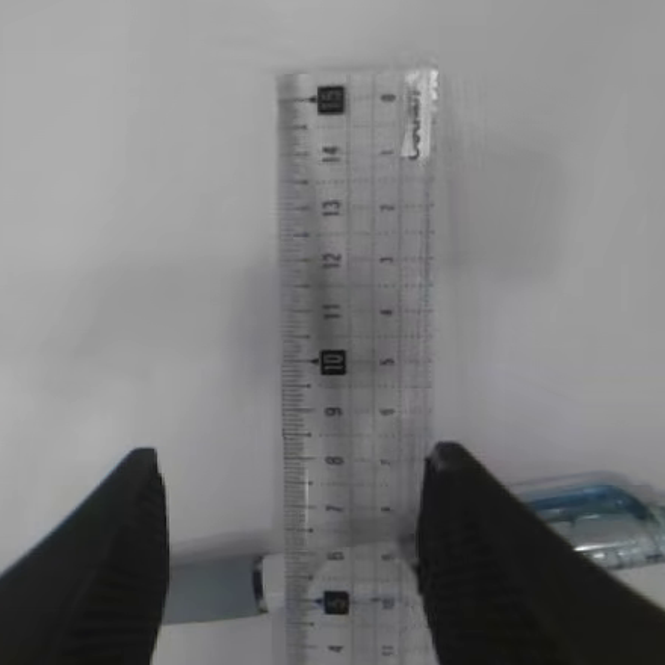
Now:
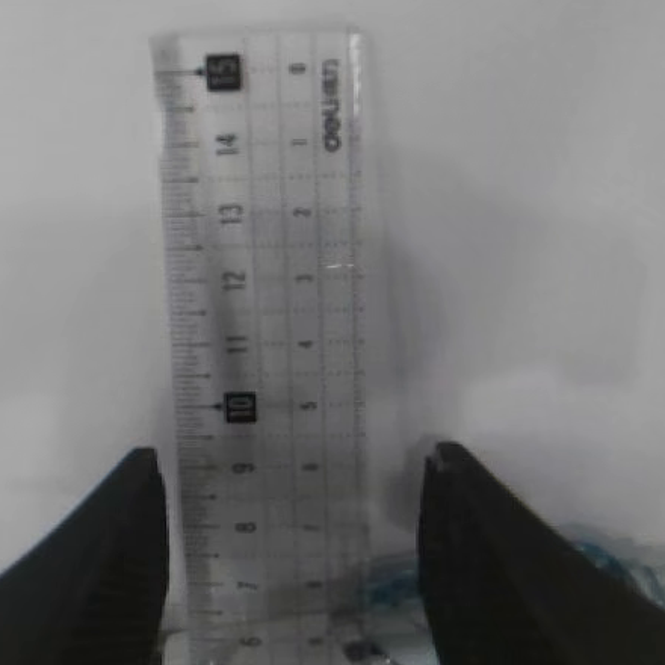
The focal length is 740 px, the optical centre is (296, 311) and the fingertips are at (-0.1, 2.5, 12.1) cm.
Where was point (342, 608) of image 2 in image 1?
[407, 531]
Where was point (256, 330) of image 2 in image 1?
[347, 300]
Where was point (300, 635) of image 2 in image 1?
[375, 551]
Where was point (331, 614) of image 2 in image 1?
[399, 535]
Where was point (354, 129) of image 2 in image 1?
[430, 143]
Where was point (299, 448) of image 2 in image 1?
[379, 396]
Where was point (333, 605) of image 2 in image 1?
[401, 528]
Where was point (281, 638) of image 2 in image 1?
[360, 554]
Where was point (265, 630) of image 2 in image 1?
[347, 547]
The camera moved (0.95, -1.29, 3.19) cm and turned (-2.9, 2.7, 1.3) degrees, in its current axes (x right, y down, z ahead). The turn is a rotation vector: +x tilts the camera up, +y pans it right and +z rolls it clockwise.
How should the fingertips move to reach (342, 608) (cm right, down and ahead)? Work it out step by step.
Same point in image 1: (407, 531)
Lens distortion: small
Without the rotation = (407, 531) rotated by (2.9, -2.7, -1.3) degrees = (375, 487)
Shift in y = 487 - 608 = -121 px
Pixels from centre = 487 - 311 = 176 px
Depth = (focal length * move down - pixels from centre * move ahead) / shift = (740 * (-1.29) - 176 * 3.19) / (-121) = (-954.6 - 561.44) / (-121) = -1516.04 / (-121) = 12.5 cm
Right of the camera = (x - centre x) * depth / focal length = (342 - 296) * 12.5 / 740 = 0.8 cm
Down from the camera = (y - centre y) * depth / focal length = (608 - 311) * 12.5 / 740 = 5.0 cm
Offset = (right, down, depth) - fingertips = (0.8, 5.0, 12.5) - (-0.1, 2.5, 12.1) = (0.9, 2.5, 0.4) cm
Would the fingertips close on that exact spot? no
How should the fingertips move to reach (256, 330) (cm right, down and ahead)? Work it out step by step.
Same point in image 1: (347, 300)
Lens distortion: small
Without the rotation = (347, 300) rotated by (2.9, -2.7, -1.3) degrees = (311, 262)
Shift in y = 262 - 330 = -68 px
Pixels from centre = 262 - 311 = -49 px
Depth = (focal length * move down - pixels from centre * move ahead) / shift = (740 * (-1.29) - (-49) * 3.19) / (-68) = (-954.6 - (-156.31)) / (-68) = -798.29 / (-68) = 11.7 cm
Right of the camera = (x - centre x) * depth / focal length = (256 - 296) * 11.7 / 740 = -0.6 cm
Down from the camera = (y - centre y) * depth / focal length = (330 - 311) * 11.7 / 740 = 0.3 cm
Offset = (right, down, depth) - fingertips = (-0.6, 0.3, 11.7) - (-0.1, 2.5, 12.1) = (-0.5, -2.2, -0.4) cm
Would the fingertips close on that exact spot? no
